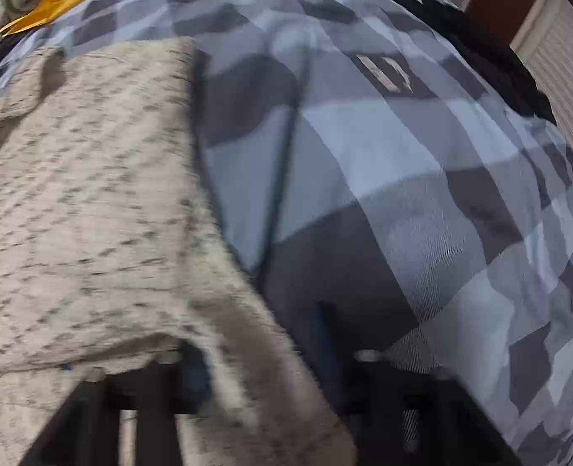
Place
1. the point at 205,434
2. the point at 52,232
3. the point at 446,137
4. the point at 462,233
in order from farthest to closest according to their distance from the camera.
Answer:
1. the point at 446,137
2. the point at 462,233
3. the point at 52,232
4. the point at 205,434

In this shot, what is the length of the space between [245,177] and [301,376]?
0.106 metres

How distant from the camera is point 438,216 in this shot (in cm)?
14.7

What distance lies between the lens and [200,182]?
13.5cm

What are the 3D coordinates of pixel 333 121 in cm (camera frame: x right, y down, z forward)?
(3.3, -7.6, 16.2)

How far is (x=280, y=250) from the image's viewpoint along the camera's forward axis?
128 millimetres

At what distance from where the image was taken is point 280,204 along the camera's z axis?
0.447 feet

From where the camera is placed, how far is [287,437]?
88 mm

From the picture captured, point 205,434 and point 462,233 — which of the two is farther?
point 462,233

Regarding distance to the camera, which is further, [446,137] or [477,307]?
[446,137]

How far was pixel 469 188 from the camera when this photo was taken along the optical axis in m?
0.163

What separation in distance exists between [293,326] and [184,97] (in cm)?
15.8

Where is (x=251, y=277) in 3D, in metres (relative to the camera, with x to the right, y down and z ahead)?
(-0.017, 0.021, 0.122)

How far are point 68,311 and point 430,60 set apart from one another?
1.363 ft

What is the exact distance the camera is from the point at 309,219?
13.5cm

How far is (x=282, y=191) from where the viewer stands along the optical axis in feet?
0.456

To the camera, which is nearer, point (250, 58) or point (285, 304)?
point (285, 304)

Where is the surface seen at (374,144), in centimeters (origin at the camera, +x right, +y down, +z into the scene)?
(6.0, -6.0, 16.0)

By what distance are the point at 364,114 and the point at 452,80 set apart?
181 millimetres

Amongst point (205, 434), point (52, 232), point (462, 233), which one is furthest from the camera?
point (462, 233)

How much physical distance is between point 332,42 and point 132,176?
0.227 m

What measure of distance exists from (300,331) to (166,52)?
0.233 meters

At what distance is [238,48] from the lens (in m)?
0.183
